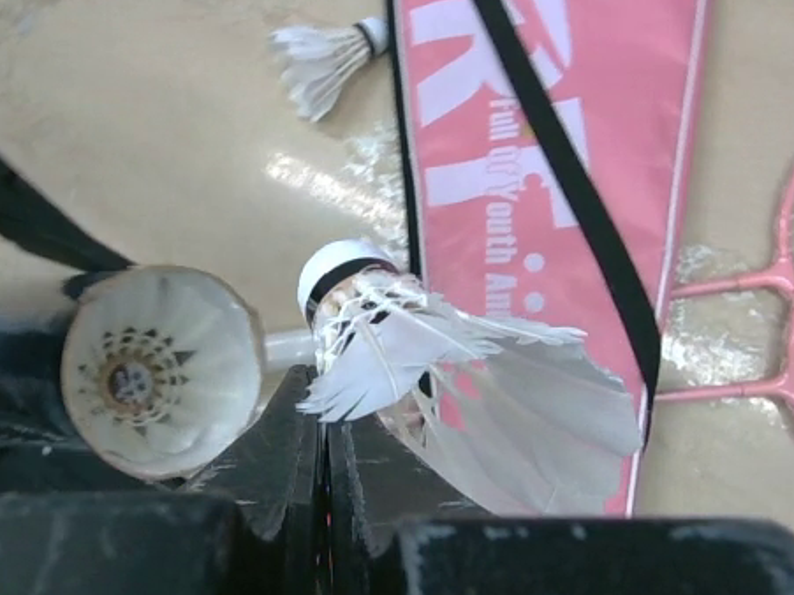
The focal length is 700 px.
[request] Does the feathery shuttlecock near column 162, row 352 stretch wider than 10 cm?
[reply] Nope
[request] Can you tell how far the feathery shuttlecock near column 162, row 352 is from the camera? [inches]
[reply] ~8.6 in
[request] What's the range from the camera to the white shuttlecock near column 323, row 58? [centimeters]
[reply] ~45.8 cm
